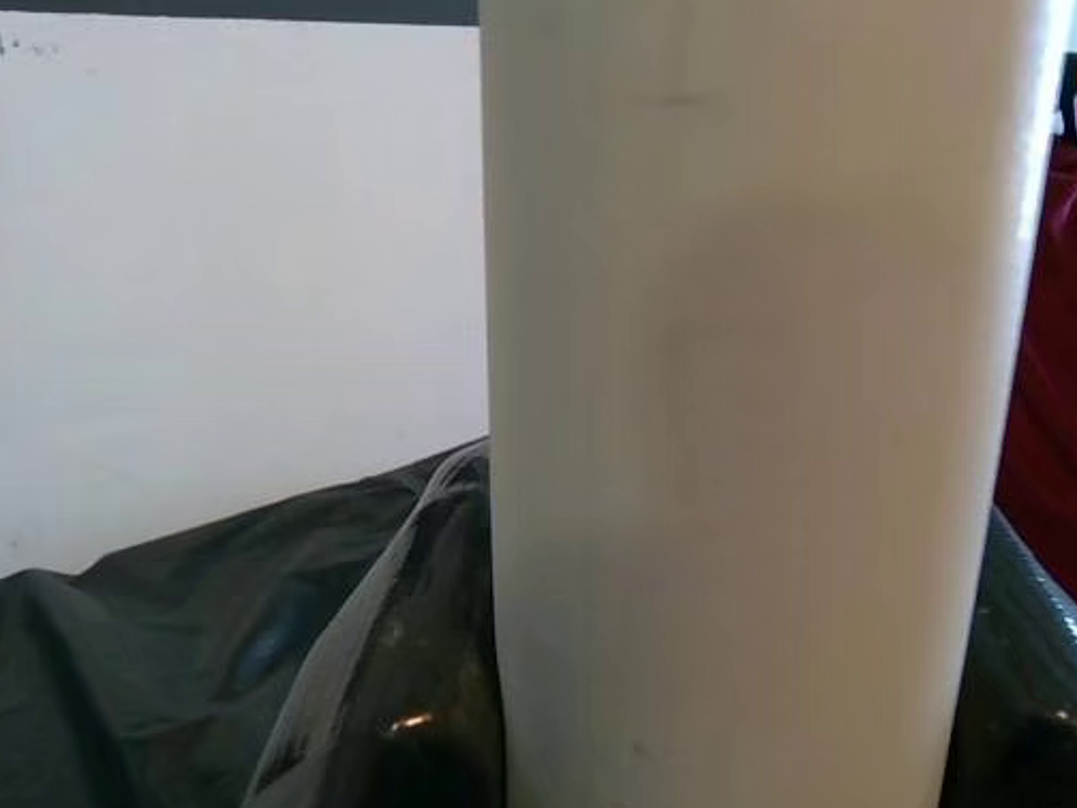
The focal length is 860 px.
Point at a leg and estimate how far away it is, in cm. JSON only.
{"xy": [769, 446], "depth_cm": 5.4}
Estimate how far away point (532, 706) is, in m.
0.061
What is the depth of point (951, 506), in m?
0.057
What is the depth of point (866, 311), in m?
0.054
